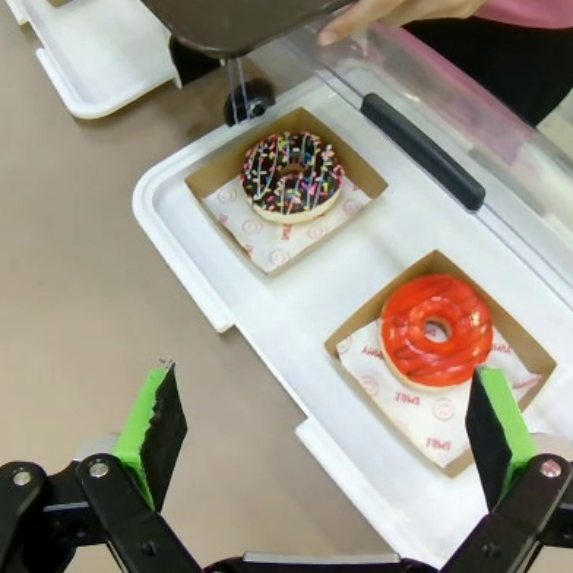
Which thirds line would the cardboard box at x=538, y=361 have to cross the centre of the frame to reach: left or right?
Left.

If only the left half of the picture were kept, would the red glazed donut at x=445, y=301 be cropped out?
Yes.

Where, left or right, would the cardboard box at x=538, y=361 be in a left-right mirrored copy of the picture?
Left.

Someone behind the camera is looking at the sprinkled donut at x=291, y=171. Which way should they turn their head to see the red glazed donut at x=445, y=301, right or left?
Right.

